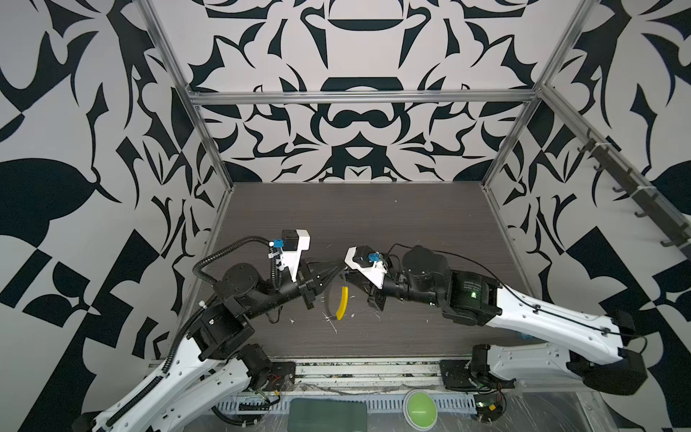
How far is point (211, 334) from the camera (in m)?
0.46
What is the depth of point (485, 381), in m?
0.65
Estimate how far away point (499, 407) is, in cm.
71.4
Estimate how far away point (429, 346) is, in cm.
80.9
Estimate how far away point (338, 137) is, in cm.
110.0
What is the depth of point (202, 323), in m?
0.47
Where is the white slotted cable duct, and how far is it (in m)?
(230, 404), 0.716 m
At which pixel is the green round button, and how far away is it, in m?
(419, 409), 0.696 m
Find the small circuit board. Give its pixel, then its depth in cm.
(489, 407), 71.3 cm
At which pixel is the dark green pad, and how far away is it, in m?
(324, 415), 0.697 m
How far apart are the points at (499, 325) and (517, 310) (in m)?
0.04
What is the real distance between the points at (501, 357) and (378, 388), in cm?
33.0
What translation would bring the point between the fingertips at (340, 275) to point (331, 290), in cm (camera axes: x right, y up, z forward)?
-2.0, -3.6, 1.2
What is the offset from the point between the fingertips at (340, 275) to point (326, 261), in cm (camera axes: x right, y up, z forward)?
-2.6, 4.0, -5.3
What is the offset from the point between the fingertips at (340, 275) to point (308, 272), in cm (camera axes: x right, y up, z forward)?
-5.8, 2.4, -8.4
